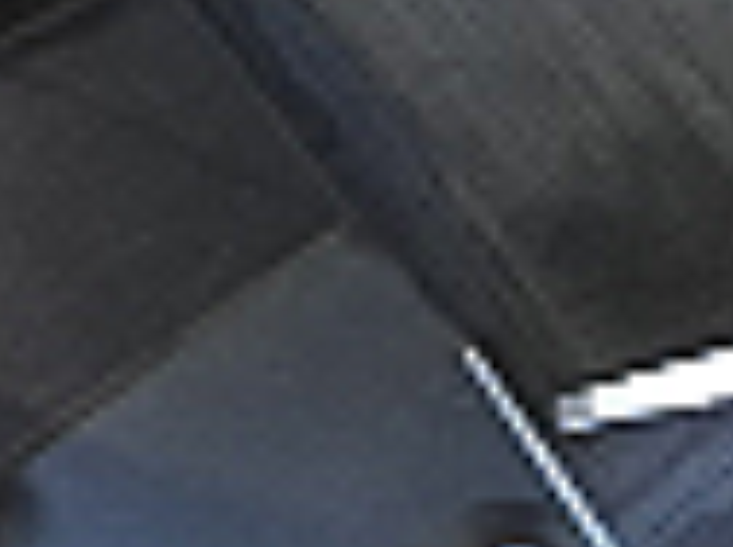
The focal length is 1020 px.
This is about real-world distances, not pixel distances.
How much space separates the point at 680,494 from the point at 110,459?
458 millimetres

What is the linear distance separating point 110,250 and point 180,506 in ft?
0.425

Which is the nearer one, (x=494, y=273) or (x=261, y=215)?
(x=261, y=215)

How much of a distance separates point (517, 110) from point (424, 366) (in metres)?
0.359

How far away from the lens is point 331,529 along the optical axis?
42.9 cm

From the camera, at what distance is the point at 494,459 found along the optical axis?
0.451 m

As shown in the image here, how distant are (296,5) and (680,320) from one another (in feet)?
1.199

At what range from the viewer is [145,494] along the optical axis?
41.8 centimetres

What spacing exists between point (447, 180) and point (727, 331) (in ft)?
0.750

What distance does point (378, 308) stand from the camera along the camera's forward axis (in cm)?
46.1

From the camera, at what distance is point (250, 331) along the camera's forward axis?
0.445 metres

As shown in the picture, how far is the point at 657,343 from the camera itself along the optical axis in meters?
0.743

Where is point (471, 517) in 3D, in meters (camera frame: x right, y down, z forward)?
(0.045, 0.105, 0.441)

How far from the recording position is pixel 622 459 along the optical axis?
0.730m

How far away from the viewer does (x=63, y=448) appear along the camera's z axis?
41.5 cm

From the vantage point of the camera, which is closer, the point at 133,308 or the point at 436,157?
the point at 133,308

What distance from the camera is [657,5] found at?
78.7 centimetres

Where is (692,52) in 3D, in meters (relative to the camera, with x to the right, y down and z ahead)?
(0.246, -0.168, 0.783)

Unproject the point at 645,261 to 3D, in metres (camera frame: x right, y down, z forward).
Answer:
(0.203, -0.008, 0.753)

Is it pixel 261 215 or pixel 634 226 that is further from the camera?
pixel 634 226

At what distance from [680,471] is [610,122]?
0.258m
